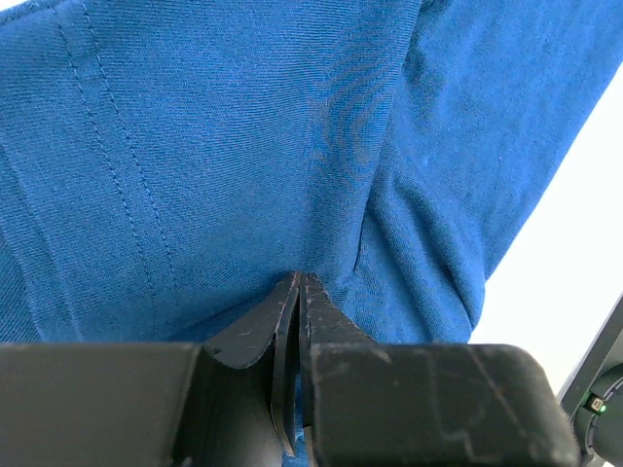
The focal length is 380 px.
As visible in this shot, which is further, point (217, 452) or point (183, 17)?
point (183, 17)

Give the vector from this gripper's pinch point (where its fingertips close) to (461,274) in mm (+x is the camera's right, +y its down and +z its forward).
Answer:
(70, -1, 15)

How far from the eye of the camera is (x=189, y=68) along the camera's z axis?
10.3 centimetres

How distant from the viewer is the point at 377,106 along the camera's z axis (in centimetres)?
13.1

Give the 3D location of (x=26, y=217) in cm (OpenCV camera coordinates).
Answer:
(-7.4, -0.6, 9.6)

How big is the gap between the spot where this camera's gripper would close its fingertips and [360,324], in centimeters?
3.2

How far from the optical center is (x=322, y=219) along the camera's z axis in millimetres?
137

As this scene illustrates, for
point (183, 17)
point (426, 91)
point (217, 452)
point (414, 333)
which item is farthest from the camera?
point (414, 333)

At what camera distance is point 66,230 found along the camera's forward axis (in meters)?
0.101

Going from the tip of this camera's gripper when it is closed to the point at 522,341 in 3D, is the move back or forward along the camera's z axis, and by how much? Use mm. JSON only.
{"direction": "forward", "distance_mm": 65}

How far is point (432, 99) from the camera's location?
14.8 cm

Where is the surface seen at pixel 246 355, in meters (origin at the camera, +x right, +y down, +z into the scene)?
(-0.012, 0.021, 0.069)

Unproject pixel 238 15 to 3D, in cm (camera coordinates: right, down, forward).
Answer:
(-2.1, -6.2, 10.5)

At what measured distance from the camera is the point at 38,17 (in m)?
0.087

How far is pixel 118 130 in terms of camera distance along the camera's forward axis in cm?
10.1

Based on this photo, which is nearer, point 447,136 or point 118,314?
point 118,314

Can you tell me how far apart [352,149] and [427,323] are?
8.4 cm

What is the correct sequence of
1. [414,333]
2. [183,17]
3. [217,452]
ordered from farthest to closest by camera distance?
1. [414,333]
2. [183,17]
3. [217,452]

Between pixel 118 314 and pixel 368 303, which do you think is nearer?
pixel 118 314

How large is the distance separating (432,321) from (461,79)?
0.101 meters

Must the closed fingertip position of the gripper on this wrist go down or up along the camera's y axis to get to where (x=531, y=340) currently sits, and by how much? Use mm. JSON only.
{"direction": "down", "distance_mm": 42}

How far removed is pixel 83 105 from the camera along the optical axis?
0.096 metres

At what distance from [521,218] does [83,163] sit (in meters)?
0.181

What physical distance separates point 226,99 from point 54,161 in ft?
0.157

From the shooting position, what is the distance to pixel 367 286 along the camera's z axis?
0.154 m

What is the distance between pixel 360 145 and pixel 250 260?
2.16 inches

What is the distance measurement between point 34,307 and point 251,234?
6.4 centimetres
